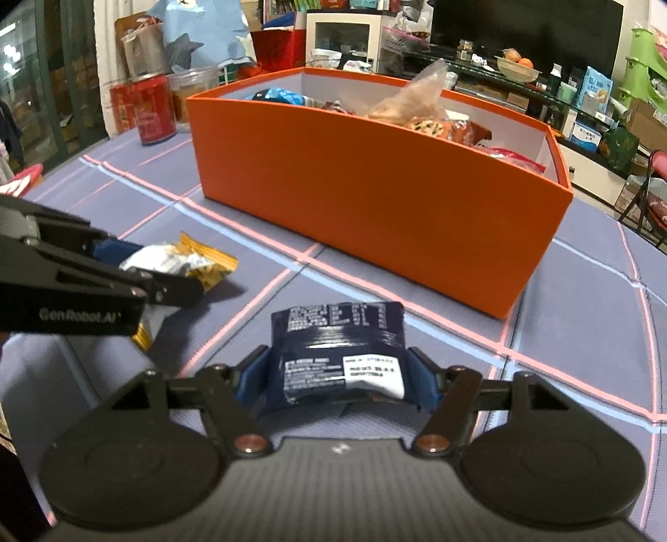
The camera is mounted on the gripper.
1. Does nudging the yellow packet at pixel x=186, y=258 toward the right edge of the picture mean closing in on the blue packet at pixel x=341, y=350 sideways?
Yes
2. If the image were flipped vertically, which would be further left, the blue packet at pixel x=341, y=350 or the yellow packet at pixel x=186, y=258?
The yellow packet
